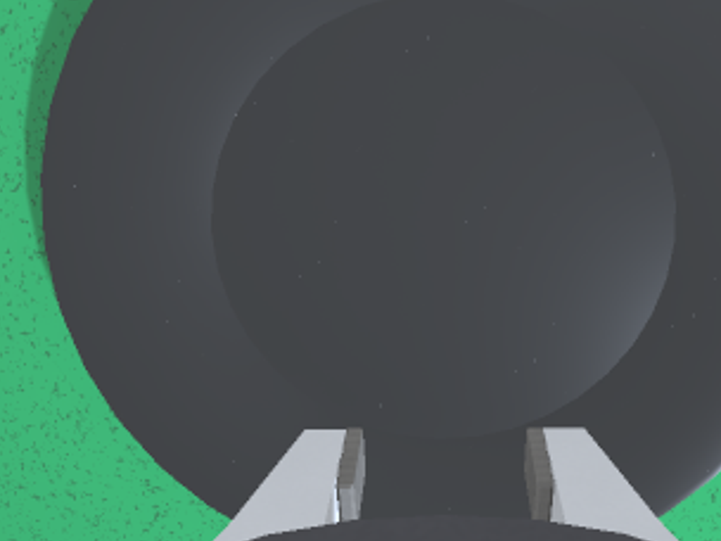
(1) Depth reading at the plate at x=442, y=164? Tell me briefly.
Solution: Roughly 21.0 cm from the viewpoint.
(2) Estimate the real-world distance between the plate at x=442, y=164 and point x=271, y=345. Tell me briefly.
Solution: Best guess: 7.8 cm.
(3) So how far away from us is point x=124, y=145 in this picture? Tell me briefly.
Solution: 20.9 cm from the camera.
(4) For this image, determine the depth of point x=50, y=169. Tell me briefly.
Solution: Point x=50, y=169 sits about 20.9 cm away.
